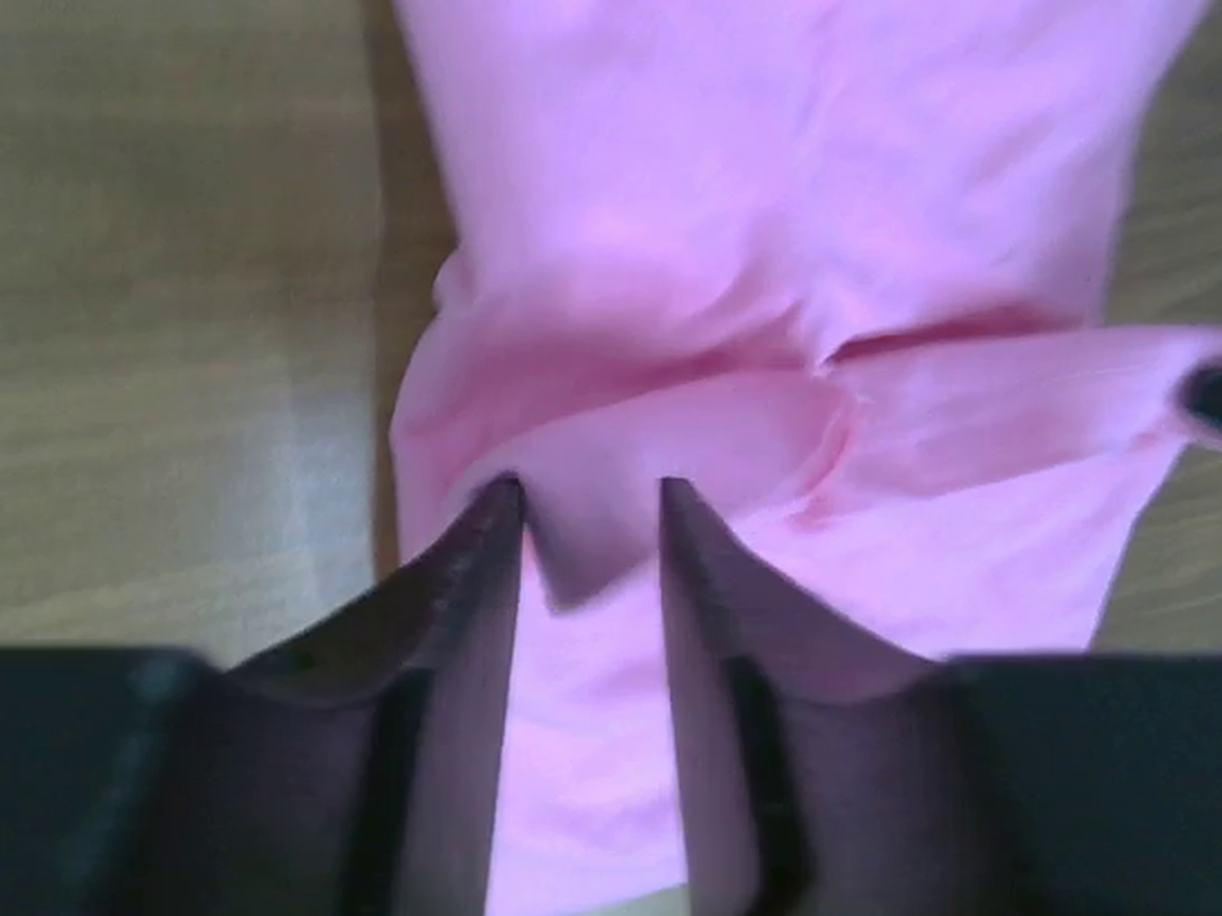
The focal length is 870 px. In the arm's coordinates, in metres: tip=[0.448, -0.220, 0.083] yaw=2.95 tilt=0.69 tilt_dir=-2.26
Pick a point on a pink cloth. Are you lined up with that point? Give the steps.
Pink cloth: pixel (785, 119)
Where the gripper would land if lowered vertically: (533, 438)
Error right in the image ≈ 0.071 m
Error up in the image ≈ 0.061 m
Image right, in the arm's axes = (cos(yaw), sin(yaw)) = (cos(2.95), sin(2.95)) = (-0.982, 0.190)
Image up, in the arm's axes = (-sin(yaw), cos(yaw)) = (-0.190, -0.982)
Move = error right × image right + error up × image up = 0.071 × (-0.982, 0.190) + 0.061 × (-0.190, -0.982) = (-0.081, -0.046) m
Target = tip + move = (0.448, -0.220) + (-0.081, -0.046) = (0.367, -0.266) m
Distance to move = √((-0.081)² + (-0.046)²) = 0.093 m
Lined up (within 0.02 m)? 0.093 ≥ 0.02, so no
